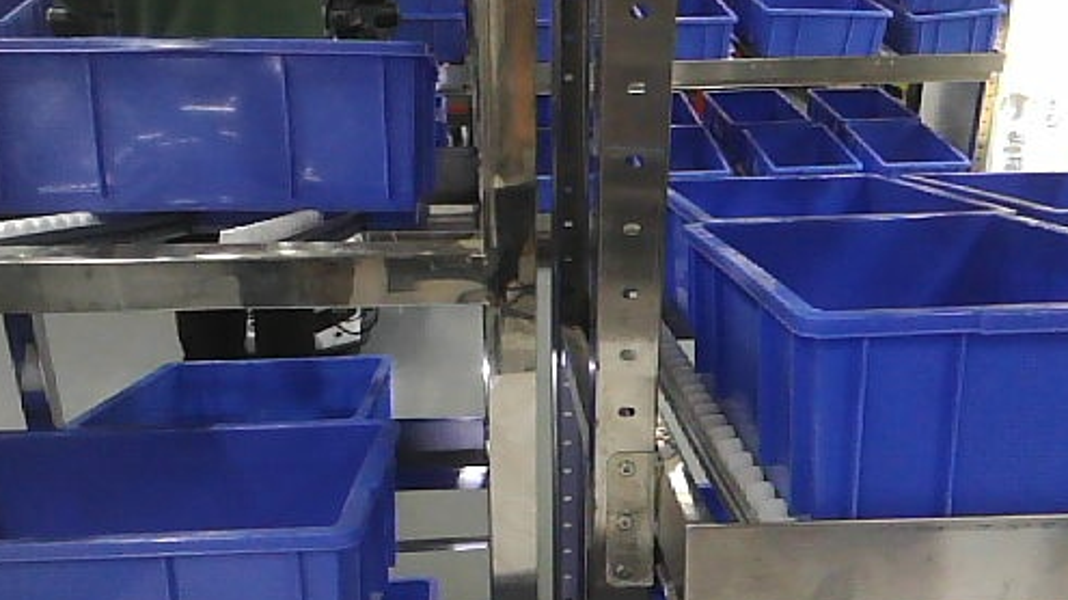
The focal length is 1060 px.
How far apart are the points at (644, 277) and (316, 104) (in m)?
0.502
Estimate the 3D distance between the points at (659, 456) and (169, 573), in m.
0.399
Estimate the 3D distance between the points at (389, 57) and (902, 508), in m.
0.698
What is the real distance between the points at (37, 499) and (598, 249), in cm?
73.9
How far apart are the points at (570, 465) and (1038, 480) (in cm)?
92.4
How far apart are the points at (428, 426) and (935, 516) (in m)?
0.988
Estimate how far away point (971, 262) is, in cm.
116.5
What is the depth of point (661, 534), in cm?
87.2
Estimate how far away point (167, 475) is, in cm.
116.0
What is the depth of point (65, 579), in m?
0.834
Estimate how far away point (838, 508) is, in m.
0.744
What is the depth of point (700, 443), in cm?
102.2
